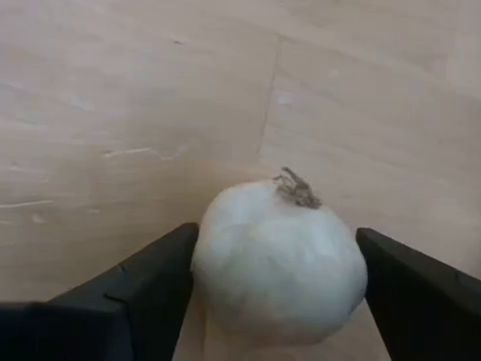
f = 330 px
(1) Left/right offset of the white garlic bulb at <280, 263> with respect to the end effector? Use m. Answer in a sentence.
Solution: Centering the tool tip on the white garlic bulb at <280, 263> calls for a sideways translation of 0.003m left.
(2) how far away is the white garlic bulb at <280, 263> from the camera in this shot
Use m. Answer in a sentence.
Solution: From the viewpoint of this photo, the white garlic bulb at <280, 263> is 0.081m away.
